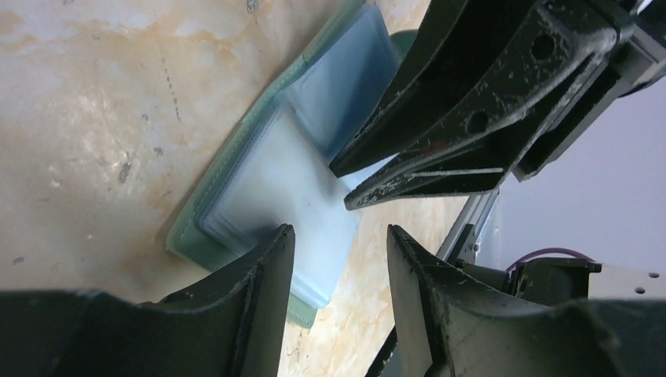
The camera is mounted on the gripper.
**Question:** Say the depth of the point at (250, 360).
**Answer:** Approximately 79 millimeters.

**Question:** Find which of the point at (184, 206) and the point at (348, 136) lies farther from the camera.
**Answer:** The point at (348, 136).

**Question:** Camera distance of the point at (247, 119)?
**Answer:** Approximately 145 millimeters.

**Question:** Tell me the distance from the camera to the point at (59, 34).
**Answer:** Approximately 91 millimeters.

